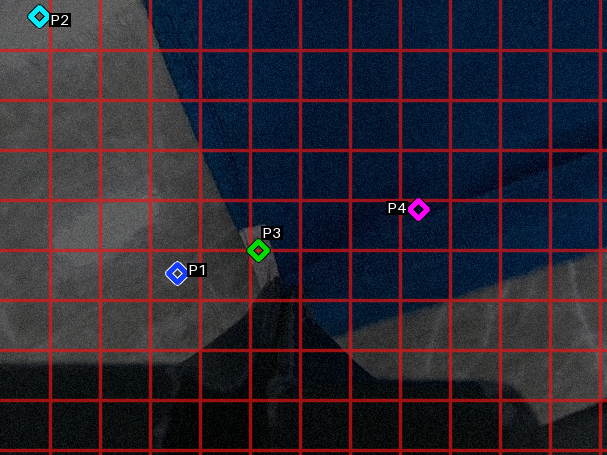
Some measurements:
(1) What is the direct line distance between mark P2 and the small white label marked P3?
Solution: 3.8 inches.
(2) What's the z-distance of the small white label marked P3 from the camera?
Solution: 6.3 inches.
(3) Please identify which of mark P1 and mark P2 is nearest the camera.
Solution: Mark P2.
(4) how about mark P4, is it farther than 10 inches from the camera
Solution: No.
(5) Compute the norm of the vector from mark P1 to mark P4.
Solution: 3.7 inches.
